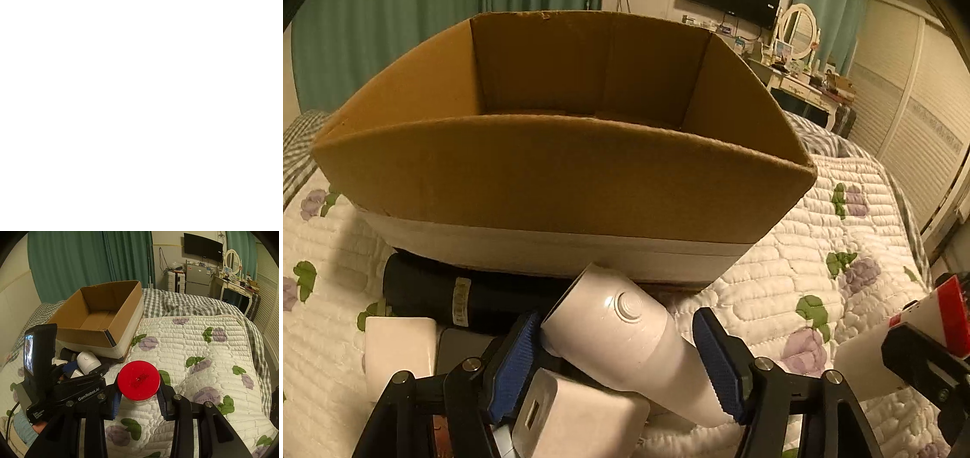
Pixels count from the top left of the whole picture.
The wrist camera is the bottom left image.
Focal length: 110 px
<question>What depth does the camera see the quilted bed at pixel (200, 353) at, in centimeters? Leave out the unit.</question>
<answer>22.2</answer>
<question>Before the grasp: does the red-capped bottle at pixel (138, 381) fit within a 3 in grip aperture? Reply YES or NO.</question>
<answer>YES</answer>
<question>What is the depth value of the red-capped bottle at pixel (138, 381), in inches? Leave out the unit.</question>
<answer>3.4</answer>
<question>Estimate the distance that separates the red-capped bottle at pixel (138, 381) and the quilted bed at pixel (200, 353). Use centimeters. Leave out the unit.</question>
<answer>19.8</answer>
